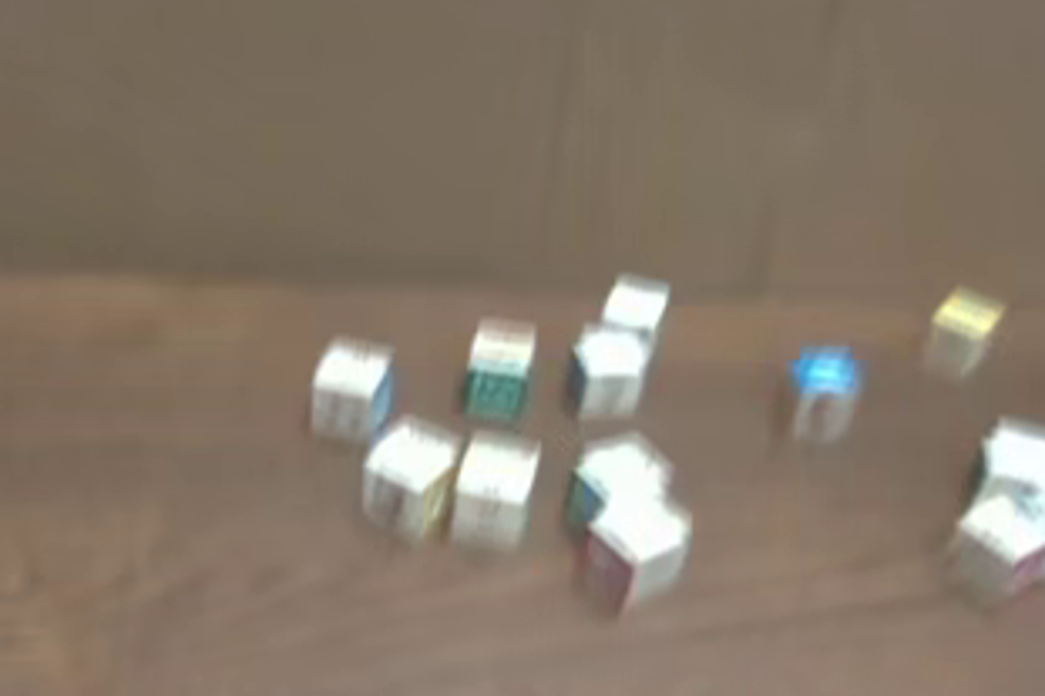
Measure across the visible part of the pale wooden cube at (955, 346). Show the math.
True span ~ 5.1 cm
Opposite edges: (944, 376), (976, 295)
Span in pixels = sqrt((976 - 944)**2 + (376 - 295)**2) = 87 px
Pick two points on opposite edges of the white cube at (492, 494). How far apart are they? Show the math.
True span ~ 5.2 cm
Opposite edges: (482, 547), (505, 436)
Span in pixels = sqrt((505 - 482)**2 + (547 - 436)**2) = 113 px
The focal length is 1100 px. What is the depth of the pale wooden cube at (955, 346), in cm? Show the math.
Distance = focal length * true span / span in pixels = 1100 * 5.1 / 87 = 64.5 cm
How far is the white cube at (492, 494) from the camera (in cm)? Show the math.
Distance = focal length * true span / span in pixels = 1100 * 5.2 / 113 = 50.6 cm
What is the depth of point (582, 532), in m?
0.488
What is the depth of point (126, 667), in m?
0.398
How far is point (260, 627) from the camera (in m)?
0.421
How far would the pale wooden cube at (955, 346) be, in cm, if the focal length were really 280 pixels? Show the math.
Distance = focal length * true span / span in pixels = 280 * 5.1 / 87 = 16.4 cm
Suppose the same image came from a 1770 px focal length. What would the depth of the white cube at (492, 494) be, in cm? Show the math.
Distance = focal length * true span / span in pixels = 1770 * 5.2 / 113 = 81.5 cm
